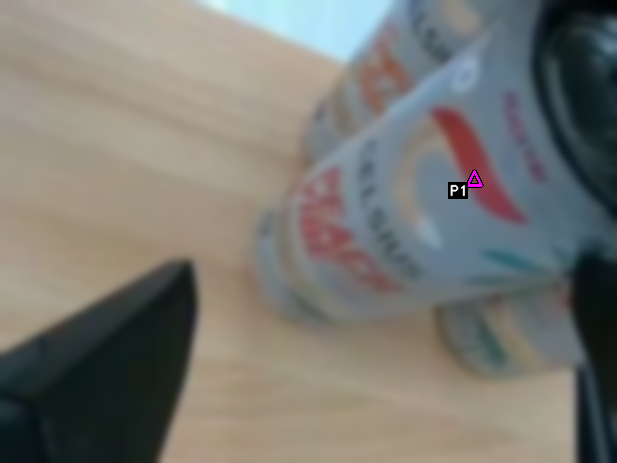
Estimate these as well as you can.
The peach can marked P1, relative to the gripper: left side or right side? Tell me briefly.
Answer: Looks like right.
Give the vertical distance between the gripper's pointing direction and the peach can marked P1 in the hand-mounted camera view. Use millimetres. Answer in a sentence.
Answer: Move 14 millimeters up.
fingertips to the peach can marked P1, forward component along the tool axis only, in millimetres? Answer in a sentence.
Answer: The peach can marked P1 is 26 millimeters ahead.
